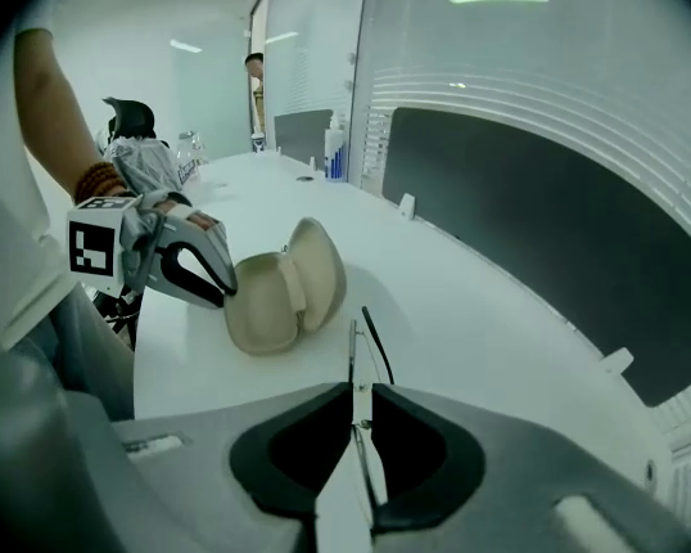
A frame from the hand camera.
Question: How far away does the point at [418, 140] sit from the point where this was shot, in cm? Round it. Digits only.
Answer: 37

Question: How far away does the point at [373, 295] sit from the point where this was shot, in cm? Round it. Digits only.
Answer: 29

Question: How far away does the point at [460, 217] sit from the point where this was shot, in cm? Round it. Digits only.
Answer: 36

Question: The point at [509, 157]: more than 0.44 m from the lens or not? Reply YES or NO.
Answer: NO

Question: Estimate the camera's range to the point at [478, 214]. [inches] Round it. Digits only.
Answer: 13

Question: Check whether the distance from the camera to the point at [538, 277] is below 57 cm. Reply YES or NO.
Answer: YES

